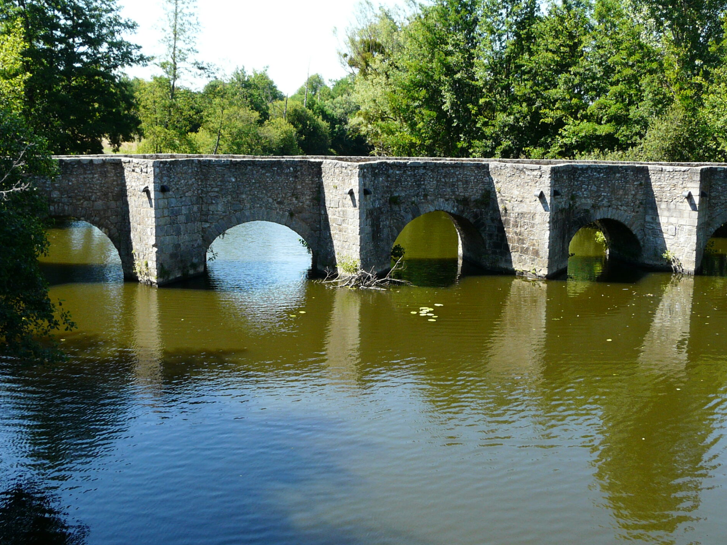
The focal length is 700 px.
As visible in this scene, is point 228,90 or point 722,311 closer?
point 722,311

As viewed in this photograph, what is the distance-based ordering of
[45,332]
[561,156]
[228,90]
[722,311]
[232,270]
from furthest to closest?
[228,90], [561,156], [232,270], [722,311], [45,332]

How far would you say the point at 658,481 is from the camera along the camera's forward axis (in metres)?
9.28

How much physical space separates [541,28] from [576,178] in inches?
531

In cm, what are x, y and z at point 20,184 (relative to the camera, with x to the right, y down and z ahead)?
(-484, -125, 969)

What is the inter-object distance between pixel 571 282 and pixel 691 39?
59.5ft

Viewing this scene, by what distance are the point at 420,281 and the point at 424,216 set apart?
547 inches

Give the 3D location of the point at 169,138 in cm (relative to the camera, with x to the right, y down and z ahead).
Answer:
(-935, -647, 3317)

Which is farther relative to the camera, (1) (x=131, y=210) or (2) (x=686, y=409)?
(1) (x=131, y=210)

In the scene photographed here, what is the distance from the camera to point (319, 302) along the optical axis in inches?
676

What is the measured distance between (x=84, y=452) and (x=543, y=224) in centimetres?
1367

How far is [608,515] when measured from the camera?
27.7 ft

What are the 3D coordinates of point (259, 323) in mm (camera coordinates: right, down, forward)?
(-2285, 1123, 15315)

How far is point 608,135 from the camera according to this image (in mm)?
29181

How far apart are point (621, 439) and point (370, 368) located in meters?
4.55

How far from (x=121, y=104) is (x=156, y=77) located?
572 centimetres

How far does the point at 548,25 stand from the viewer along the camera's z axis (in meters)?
30.3

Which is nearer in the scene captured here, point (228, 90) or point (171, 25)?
point (171, 25)

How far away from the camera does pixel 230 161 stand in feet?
60.9

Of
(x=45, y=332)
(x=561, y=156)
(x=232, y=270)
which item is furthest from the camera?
(x=561, y=156)

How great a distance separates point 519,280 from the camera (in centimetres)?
1980

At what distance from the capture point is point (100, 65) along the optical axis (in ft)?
89.1

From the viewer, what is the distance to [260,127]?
135ft
